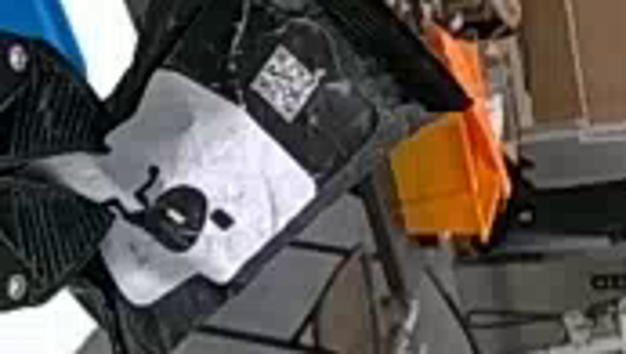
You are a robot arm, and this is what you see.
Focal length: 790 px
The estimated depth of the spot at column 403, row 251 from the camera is 1.48 meters.
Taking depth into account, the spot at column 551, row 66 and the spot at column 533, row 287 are 1.88 meters apart.
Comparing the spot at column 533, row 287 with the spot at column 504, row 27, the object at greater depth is the spot at column 533, row 287.
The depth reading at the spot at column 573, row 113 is 3.70 meters.
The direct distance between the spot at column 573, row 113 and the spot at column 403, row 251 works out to 2.51 meters.
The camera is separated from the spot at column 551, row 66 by 3.64 meters.
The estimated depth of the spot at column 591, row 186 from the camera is 4.93 meters.
